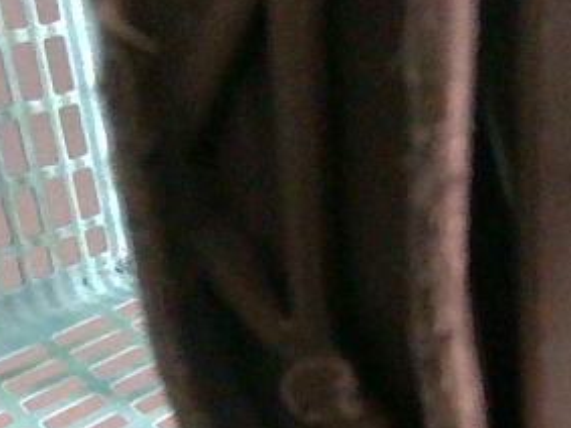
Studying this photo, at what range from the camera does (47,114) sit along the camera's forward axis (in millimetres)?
340

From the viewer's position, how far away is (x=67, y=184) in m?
0.352

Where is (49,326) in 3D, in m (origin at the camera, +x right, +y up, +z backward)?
(-0.099, -0.048, -0.347)

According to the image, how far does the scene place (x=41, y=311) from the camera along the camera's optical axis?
350mm

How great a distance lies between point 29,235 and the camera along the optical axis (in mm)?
345

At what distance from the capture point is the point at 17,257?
0.343m

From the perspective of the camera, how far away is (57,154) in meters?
0.346

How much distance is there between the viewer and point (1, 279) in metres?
0.340

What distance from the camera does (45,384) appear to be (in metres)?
0.315

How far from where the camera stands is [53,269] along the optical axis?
355mm
